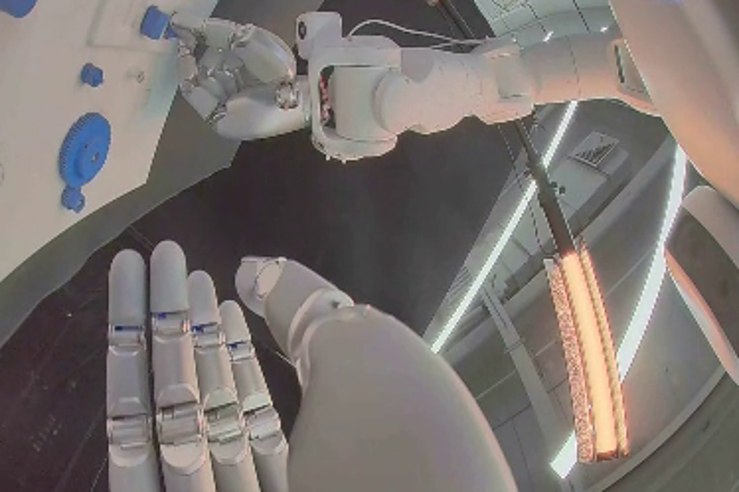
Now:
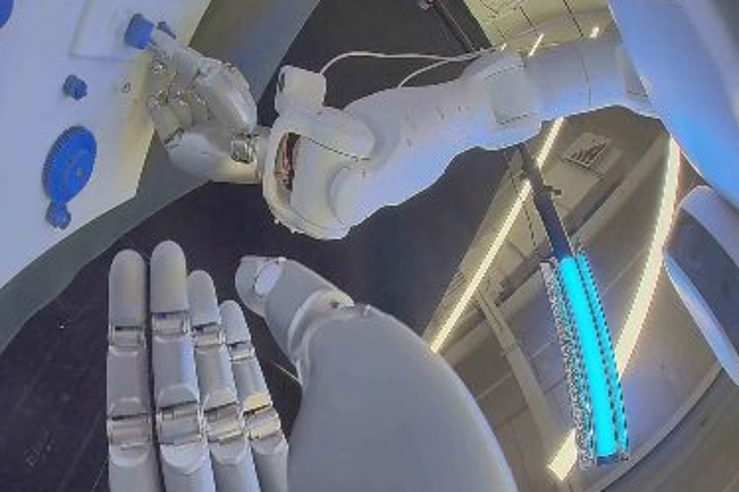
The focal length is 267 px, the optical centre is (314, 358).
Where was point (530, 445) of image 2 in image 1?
[532, 443]
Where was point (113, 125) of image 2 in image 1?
[128, 113]
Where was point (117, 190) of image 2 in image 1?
[129, 177]
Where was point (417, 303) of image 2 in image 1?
[422, 299]
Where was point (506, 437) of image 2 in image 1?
[509, 435]
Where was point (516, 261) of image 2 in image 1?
[521, 259]
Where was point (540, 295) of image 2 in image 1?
[544, 293]
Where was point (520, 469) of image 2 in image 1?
[522, 467]
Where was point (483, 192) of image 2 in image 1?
[488, 189]
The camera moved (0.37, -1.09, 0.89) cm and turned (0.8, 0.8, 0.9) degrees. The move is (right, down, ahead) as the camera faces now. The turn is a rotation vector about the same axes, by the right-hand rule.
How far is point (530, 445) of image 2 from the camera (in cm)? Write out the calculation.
In image 1: (532, 443)
Lens distortion: too large to triangulate
Depth ≈ 167.3 cm
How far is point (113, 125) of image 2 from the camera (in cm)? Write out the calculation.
In image 1: (128, 113)
Lens distortion: too large to triangulate
Depth ≈ 19.2 cm
